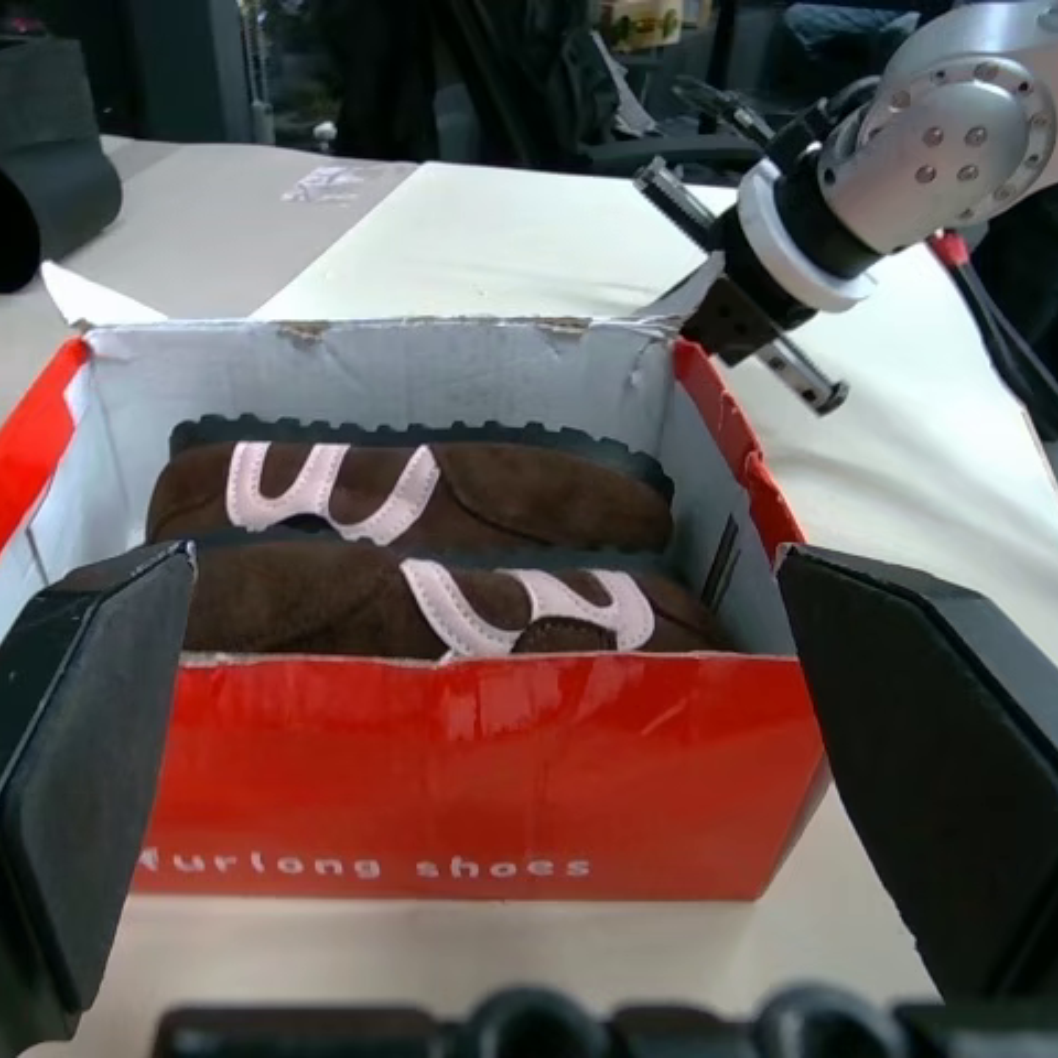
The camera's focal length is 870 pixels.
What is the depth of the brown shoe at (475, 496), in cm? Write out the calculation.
True span ≈ 15.2 cm
Edges: (153, 494), (664, 498)
Span in pixels = √((664 - 153)² + (498 - 494)²) = 511 px
Depth = focal length · true span / span in pixels = 870 · 15.2 / 511 = 25.9 cm
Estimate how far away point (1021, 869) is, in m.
0.063
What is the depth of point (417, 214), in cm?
59.7
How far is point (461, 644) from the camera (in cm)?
20.3
